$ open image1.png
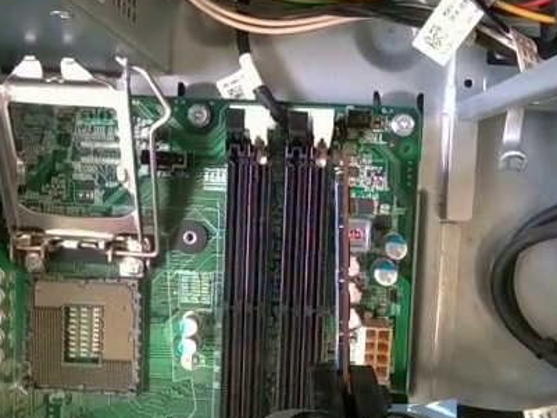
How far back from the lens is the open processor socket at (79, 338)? 202mm.
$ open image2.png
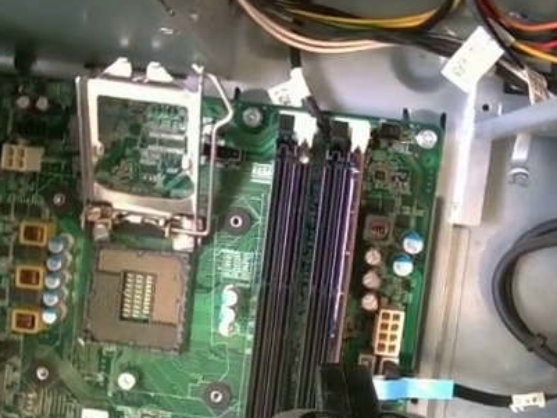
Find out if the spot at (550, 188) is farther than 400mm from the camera No.
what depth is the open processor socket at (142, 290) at 233mm.
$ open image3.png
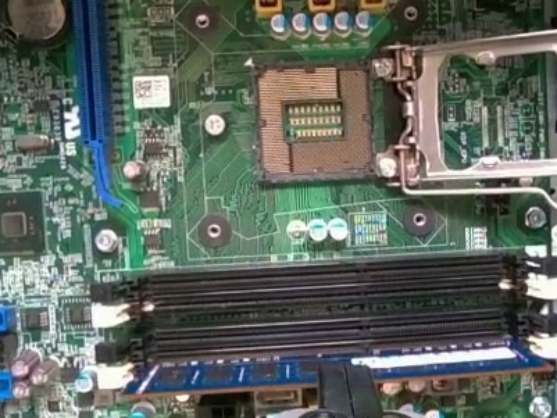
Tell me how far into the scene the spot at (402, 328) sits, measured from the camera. 196mm.
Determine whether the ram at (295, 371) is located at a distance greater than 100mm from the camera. Yes.
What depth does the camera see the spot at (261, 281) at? 197mm.
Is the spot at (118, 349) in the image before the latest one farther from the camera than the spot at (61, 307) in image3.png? Yes.
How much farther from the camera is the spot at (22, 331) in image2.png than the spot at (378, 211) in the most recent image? 30mm.
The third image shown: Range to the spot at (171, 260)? 202mm.
